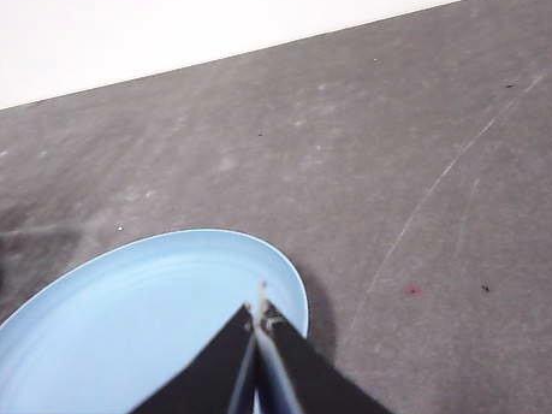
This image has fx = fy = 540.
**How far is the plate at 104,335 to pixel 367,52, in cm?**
46.2 centimeters

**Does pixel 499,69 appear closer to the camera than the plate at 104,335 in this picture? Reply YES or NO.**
NO

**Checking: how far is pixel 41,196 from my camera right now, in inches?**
21.6 inches

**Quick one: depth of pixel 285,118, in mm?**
550 millimeters

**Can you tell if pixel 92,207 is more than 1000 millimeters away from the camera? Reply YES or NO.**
NO

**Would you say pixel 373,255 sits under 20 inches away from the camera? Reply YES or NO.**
YES

